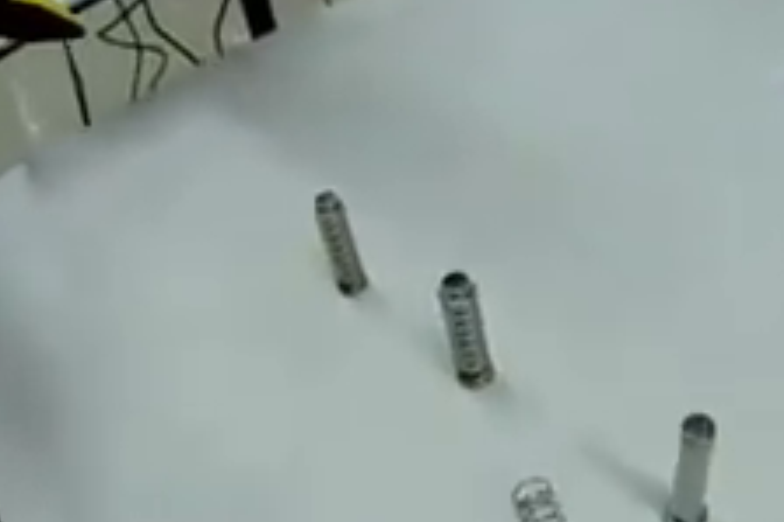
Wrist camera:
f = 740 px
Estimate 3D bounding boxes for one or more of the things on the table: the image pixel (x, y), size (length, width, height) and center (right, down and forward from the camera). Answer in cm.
- metal spring: [456, 296], [1.6, 0.8, 5.7], [3.2, 3.4, 30.8] cm

